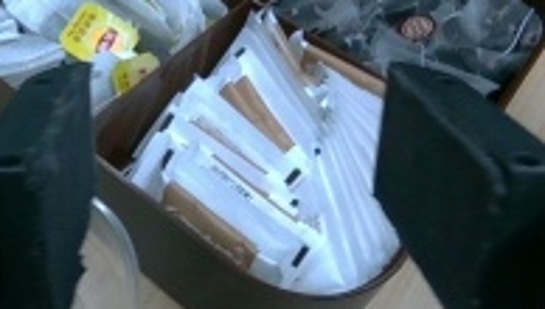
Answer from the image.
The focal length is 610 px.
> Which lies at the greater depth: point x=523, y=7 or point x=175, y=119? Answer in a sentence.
Point x=523, y=7 lies farther out.
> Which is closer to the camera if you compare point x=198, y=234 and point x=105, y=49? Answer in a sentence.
I'd say point x=198, y=234.
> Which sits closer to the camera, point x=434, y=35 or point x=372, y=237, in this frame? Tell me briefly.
Point x=372, y=237, by the look of it.
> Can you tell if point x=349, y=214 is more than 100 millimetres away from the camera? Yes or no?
Yes.
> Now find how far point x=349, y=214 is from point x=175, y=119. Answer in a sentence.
I'd say 85 millimetres.
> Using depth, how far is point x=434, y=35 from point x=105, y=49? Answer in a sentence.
It comes to 163 millimetres.
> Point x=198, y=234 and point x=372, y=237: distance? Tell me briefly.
About 69 millimetres apart.
